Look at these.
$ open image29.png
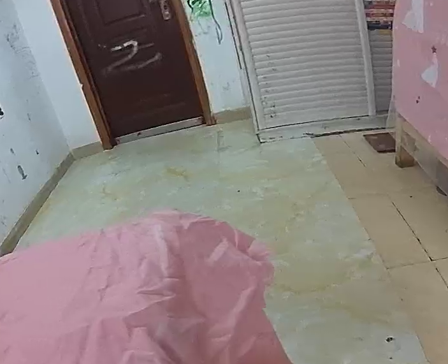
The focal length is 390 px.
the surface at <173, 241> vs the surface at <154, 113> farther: the surface at <154, 113>
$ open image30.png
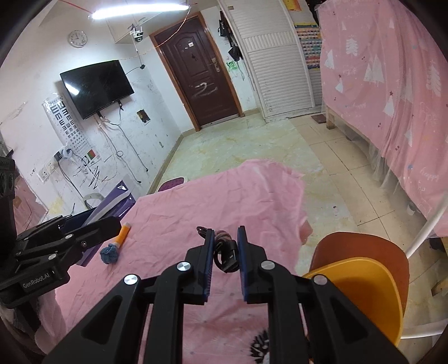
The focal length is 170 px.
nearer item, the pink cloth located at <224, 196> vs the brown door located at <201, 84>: the pink cloth
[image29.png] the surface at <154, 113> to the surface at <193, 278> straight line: 9.3ft
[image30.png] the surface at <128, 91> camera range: 5.1ft
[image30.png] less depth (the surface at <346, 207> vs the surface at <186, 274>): the surface at <186, 274>
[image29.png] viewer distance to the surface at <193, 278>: 0.9ft
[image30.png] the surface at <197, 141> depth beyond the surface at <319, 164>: 4.2ft
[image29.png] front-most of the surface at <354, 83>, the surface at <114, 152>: the surface at <354, 83>
